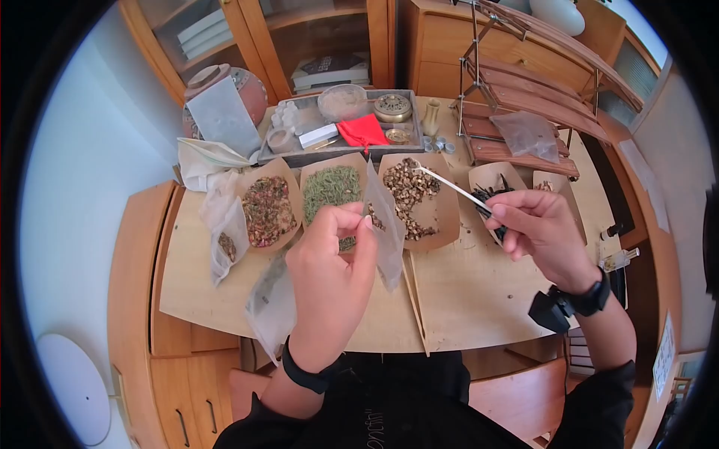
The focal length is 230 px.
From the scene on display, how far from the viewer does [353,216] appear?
0.20 metres

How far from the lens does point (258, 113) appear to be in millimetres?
394

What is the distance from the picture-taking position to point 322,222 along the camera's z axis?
171mm

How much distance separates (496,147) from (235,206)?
472 mm

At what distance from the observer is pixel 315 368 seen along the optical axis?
0.578 ft

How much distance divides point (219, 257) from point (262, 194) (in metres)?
0.14

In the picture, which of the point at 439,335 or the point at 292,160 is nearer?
the point at 439,335

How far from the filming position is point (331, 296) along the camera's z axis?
163 mm

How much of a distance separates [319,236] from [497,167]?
361 mm

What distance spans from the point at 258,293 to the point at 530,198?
14.39 inches

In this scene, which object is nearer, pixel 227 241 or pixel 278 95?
pixel 227 241

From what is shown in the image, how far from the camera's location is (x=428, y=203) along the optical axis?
367mm

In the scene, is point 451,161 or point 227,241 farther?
point 451,161

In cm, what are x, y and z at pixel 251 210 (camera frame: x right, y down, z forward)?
(-20.6, -5.6, 36.2)

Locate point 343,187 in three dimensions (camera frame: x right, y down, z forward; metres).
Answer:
(-0.045, -0.092, 0.377)

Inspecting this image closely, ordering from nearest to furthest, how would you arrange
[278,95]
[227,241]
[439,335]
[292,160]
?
[439,335], [227,241], [292,160], [278,95]

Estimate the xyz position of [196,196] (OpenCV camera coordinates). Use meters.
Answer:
(-0.391, -0.104, 0.403)

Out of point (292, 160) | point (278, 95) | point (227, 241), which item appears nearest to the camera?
point (227, 241)

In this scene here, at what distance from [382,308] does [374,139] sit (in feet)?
0.94

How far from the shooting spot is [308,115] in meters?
0.45

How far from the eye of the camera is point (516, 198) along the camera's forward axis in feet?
0.63

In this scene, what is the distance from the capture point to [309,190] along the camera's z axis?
1.186ft

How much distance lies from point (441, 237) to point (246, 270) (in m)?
0.32
